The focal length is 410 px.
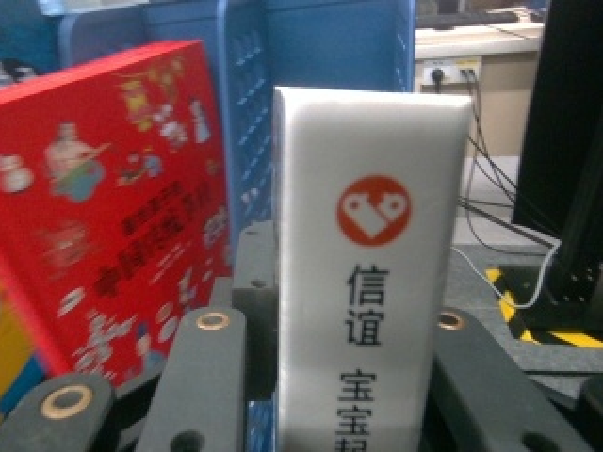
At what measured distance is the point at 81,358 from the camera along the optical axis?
0.178 metres

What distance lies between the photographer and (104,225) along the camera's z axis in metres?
0.187

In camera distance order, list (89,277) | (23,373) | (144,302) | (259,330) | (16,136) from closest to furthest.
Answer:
1. (259,330)
2. (16,136)
3. (89,277)
4. (144,302)
5. (23,373)

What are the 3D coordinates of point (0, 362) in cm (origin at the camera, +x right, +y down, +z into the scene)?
(-18.2, 8.3, 23.1)

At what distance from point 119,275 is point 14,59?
16.1 cm

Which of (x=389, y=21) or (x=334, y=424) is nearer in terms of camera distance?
(x=334, y=424)

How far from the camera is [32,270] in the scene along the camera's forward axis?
0.152 m

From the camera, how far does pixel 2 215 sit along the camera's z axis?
0.139 meters

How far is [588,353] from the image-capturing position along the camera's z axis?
3.685 feet

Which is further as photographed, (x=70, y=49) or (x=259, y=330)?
(x=70, y=49)

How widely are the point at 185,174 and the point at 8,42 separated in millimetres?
136

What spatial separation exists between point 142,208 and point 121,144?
0.117 ft

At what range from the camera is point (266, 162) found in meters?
0.255

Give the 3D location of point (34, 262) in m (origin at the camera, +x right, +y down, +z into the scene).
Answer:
(-0.106, 0.015, 0.153)

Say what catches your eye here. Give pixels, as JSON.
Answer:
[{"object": "floor", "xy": [479, 294]}]

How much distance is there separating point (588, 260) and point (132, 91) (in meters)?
1.366

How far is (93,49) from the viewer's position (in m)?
0.213

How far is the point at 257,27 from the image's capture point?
0.251 meters
